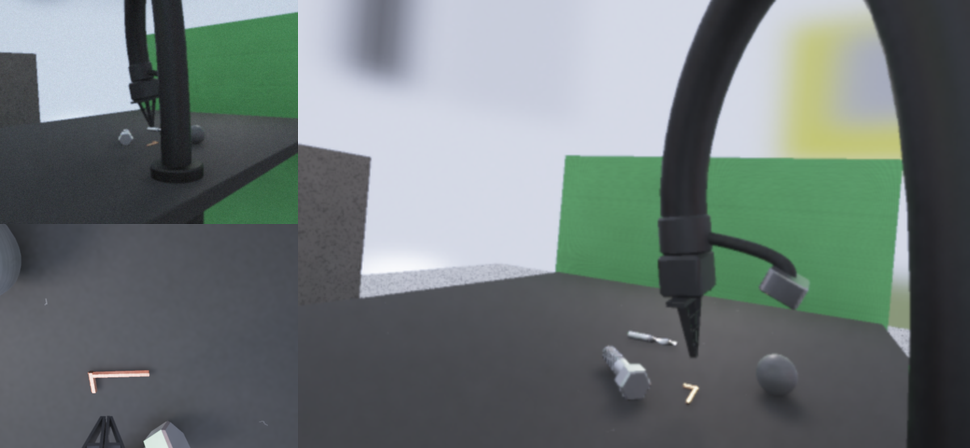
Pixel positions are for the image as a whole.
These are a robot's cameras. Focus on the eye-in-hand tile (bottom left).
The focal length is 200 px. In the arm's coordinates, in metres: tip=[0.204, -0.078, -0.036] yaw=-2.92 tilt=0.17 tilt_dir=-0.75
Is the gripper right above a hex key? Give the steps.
Hex key: pixel (113, 374)
Spot straight below the gripper: (117, 376)
Offset right in the picture: about -0.002 m
Offset up in the picture: about 0.003 m
Picture right, in the arm's axes = (cos(yaw), sin(yaw)) = (cos(-2.92), sin(-2.92)) = (-0.976, -0.220)
Picture up, in the arm's axes = (-sin(yaw), cos(yaw)) = (0.220, -0.976)
Move = offset right * picture right + offset up * picture up = -0.002 * (-0.976, -0.220) + 0.003 * (0.220, -0.976) = (0.003, -0.002) m
Target = tip + move = (0.204, -0.078) + (0.003, -0.002) = (0.207, -0.080) m
Length of the move = sqrt(0.003^2 + (-0.002)^2) = 0.004 m
Lined up (within 0.02 m)? 0.004 < 0.02, so yes
